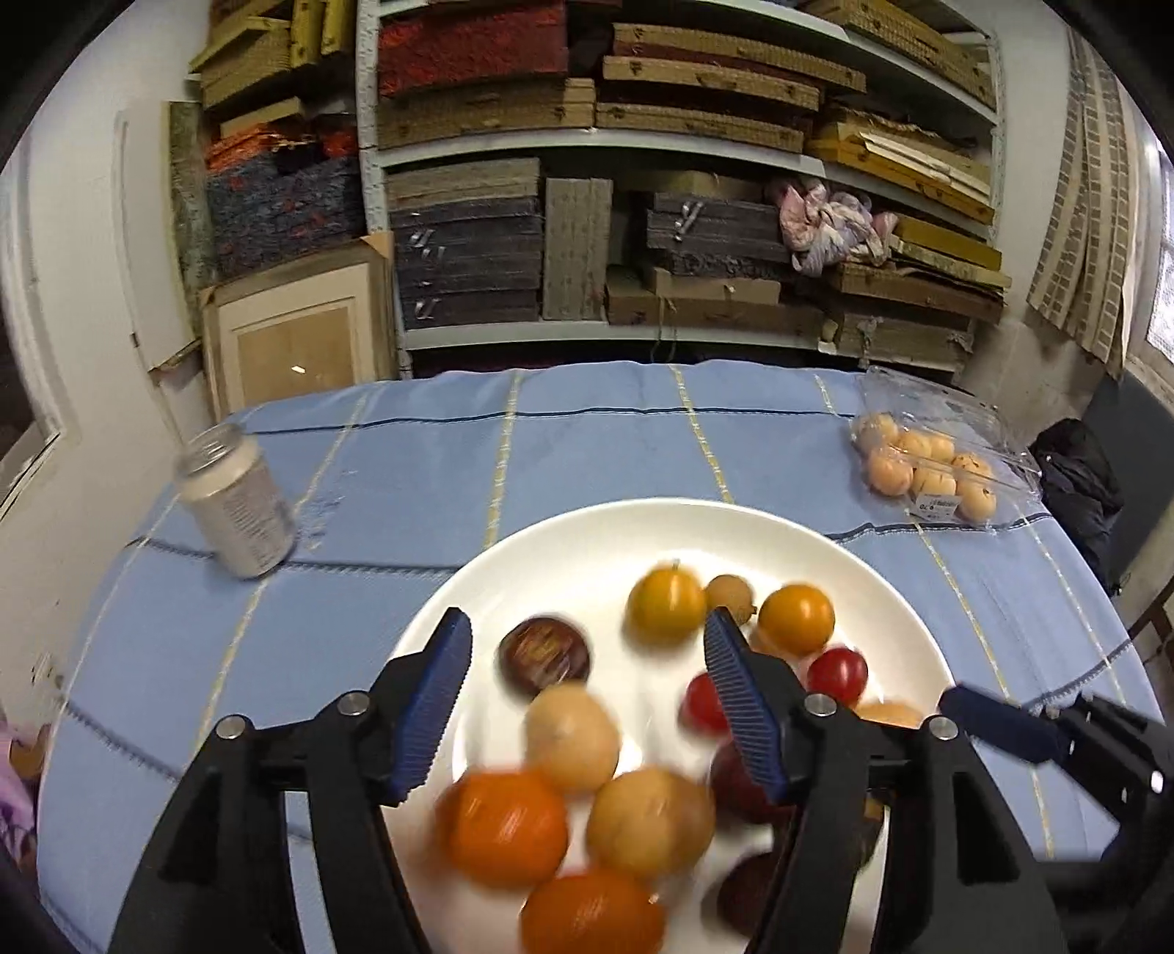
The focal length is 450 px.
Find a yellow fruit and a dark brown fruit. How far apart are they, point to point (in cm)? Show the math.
Yellow fruit: pixel (666, 604), depth ~ 18.8 cm
Dark brown fruit: pixel (544, 650), depth ~ 18.3 cm
Offset across the image ~ 5.5 cm
Depth offset = 18.8 - 18.3 = 0.5 cm
Distance = sqrt(offset across the image**2 + depth offset**2) = sqrt(5.5**2 + 0.5**2) = 5.5 cm
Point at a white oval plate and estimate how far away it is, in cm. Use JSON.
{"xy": [577, 564], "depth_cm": 23.2}
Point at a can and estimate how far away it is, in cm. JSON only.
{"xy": [230, 492], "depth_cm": 20.1}
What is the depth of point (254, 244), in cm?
89.4
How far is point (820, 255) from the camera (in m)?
0.895
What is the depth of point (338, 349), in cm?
97.6
